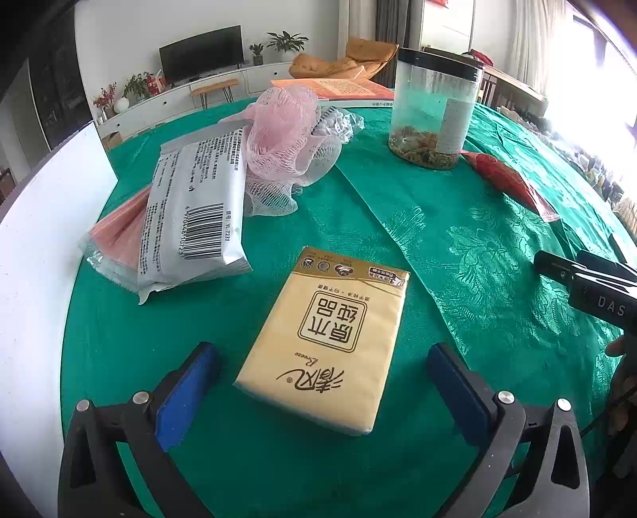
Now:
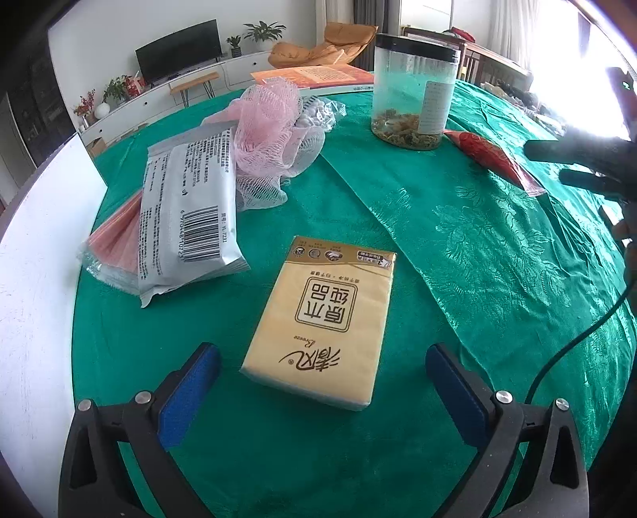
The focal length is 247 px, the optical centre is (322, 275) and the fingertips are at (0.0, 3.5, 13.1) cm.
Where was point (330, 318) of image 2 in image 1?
[336, 337]
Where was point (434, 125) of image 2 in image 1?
[452, 144]
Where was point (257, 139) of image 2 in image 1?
[271, 142]
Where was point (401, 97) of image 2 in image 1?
[419, 115]
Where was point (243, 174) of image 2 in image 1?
[253, 178]
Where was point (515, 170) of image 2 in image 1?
[530, 194]
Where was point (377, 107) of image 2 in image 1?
[395, 122]
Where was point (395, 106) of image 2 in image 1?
[413, 123]
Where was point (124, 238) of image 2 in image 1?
[127, 232]
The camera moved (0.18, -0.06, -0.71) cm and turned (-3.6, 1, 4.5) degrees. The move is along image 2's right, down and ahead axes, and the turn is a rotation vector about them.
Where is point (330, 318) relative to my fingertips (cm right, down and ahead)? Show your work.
Same point in image 1: (336, 337)
Lens distortion: small
Corrected for the turn = (336, 337) rotated by (3.6, -1, -4.5) degrees = (336, 320)
Disparity in x = 336 - 330 = 6 px, too small to triangulate
Depth by eye ≈ 9.8 cm
Right of the camera = (x - centre x) · depth / focal length = (330 - 322) · 9.8 / 247 = 0.3 cm
Down from the camera = (y - centre y) · depth / focal length = (318 - 275) · 9.8 / 247 = 1.7 cm
Offset = (right, down, depth) - fingertips = (0.3, 1.7, 9.8) - (0.0, 3.5, 13.1) = (0.3, -1.8, -3.3) cm
Between the fingers? no
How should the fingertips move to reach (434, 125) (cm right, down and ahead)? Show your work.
Same point in image 1: (452, 144)
Lens distortion: too large to triangulate
Depth by eye ≈ 18.6 cm
Right of the camera ≈ 10.8 cm
Down from the camera ≈ -14.3 cm
Offset = (right, down, depth) - fingertips = (10.8, -14.3, 18.6) - (0.0, 3.5, 13.1) = (10.8, -17.8, 5.5) cm
Between the fingers? no
